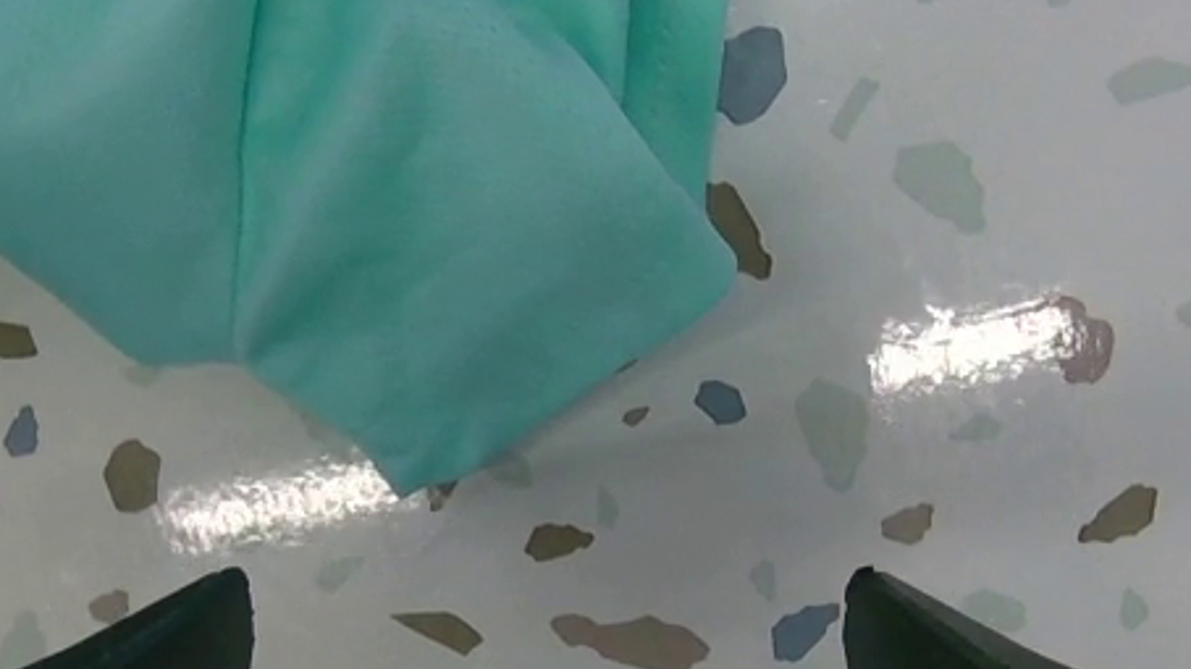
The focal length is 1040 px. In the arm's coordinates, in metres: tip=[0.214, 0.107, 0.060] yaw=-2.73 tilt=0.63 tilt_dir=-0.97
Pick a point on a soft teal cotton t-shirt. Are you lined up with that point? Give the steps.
Soft teal cotton t-shirt: at (339, 111)
Going straight down, the gripper lands at: (585, 498)
Offset right in the picture ≈ -0.034 m
Offset up in the picture ≈ 0.068 m
Picture right, in the arm's axes = (cos(yaw), sin(yaw)) = (cos(-2.73), sin(-2.73)) = (-0.916, -0.400)
Picture up, in the arm's axes = (-sin(yaw), cos(yaw)) = (0.400, -0.916)
Move = offset right × picture right + offset up × picture up = -0.034 × (-0.916, -0.400) + 0.068 × (0.400, -0.916) = (0.058, -0.049) m
Target = tip + move = (0.214, 0.107) + (0.058, -0.049) = (0.272, 0.058) m
Distance to move = √(0.058² + (-0.049)²) = 0.076 m
Lined up (within 0.02 m)? 0.076 ≥ 0.02, so no
